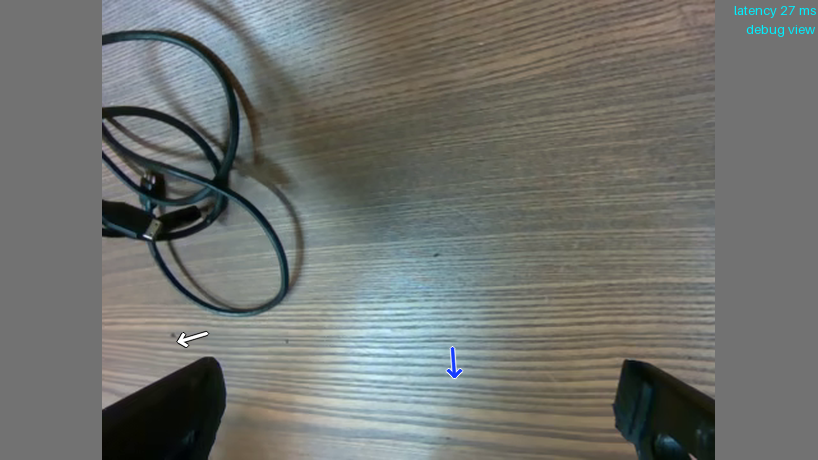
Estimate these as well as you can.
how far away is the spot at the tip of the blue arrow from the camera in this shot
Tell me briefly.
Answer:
It's 0.299 metres away.
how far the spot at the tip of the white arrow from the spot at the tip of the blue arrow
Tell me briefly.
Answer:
My estimate is 0.269 metres.
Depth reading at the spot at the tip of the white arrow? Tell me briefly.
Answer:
I'd say 0.400 metres.
